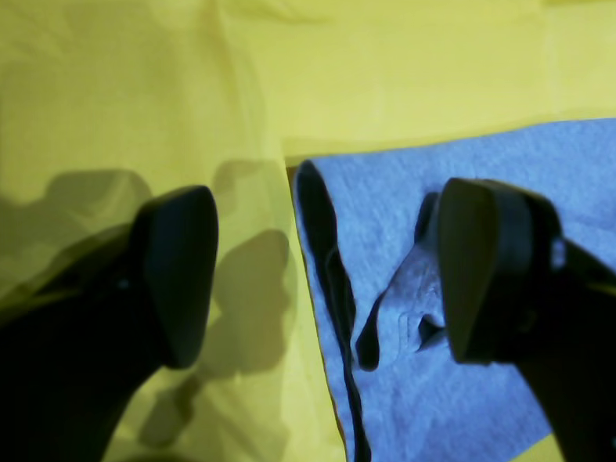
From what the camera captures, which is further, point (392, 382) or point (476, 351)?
point (392, 382)

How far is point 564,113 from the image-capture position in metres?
0.28

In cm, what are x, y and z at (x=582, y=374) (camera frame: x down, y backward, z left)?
(2.4, -6.6, -4.5)

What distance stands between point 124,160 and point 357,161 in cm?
9.7

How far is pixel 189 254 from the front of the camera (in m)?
0.09

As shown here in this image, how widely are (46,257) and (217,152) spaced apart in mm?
74

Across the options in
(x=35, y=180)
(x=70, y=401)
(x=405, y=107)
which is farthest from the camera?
(x=405, y=107)

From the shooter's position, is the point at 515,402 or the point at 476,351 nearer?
the point at 476,351

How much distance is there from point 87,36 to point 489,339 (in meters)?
0.18

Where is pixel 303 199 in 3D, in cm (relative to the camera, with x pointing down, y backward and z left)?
(-1.4, -19.5, 0.2)

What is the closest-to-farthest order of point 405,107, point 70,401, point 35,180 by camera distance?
point 70,401, point 35,180, point 405,107

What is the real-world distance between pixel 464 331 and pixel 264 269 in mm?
116

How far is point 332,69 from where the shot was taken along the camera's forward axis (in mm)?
210

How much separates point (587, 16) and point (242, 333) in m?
0.33

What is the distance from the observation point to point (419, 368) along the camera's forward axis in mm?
211

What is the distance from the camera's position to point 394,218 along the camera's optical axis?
0.652 feet

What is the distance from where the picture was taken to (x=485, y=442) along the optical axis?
0.738 feet

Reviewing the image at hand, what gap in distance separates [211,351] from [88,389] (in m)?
0.11

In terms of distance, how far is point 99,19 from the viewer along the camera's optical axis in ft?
0.56

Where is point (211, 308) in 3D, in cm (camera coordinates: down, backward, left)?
(3.2, -17.6, 3.9)

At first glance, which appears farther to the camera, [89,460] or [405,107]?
[405,107]

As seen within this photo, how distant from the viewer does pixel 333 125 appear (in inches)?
8.13

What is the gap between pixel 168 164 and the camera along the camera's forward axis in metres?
0.18
